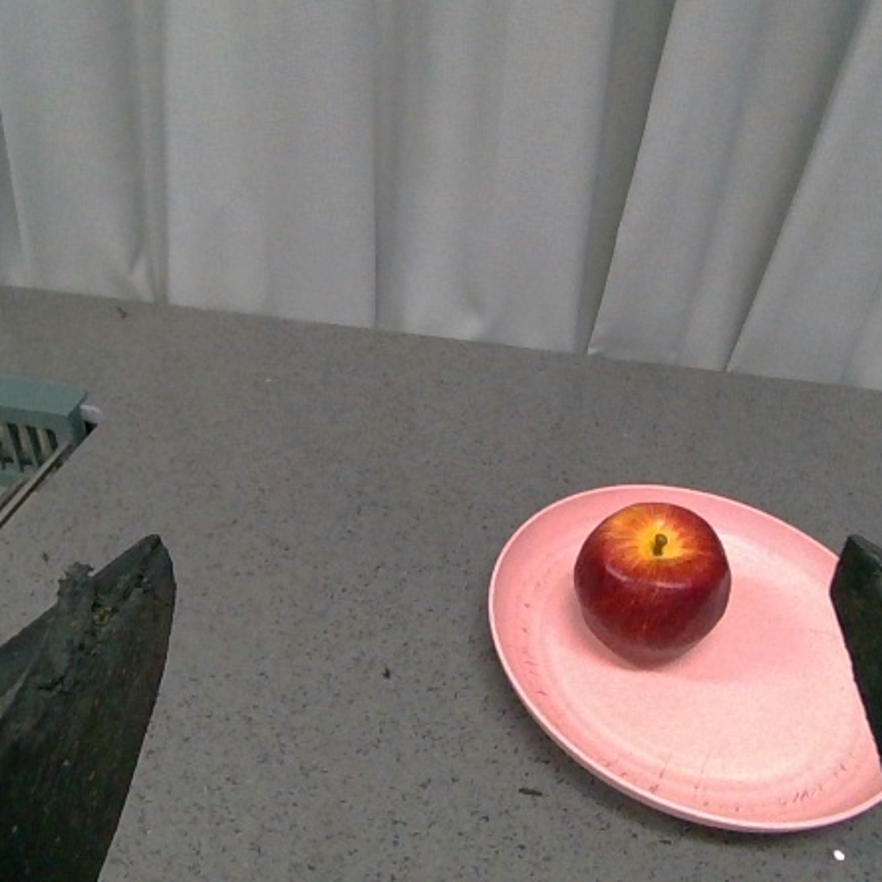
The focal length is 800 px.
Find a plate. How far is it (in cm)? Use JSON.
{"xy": [747, 737], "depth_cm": 39.9}
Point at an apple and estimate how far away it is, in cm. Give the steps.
Position in the image: (650, 573)
Edges: (596, 636), (708, 523)
Size in pixels = √((708 − 596)² + (636 − 523)²) = 159 px
Real size ≈ 8.4 cm
Depth = focal length × real size / size in pixels = 800 × 8.4 / 159 = 42.3 cm
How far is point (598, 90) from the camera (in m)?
0.61
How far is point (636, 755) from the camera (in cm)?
38.7
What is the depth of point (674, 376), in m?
0.71
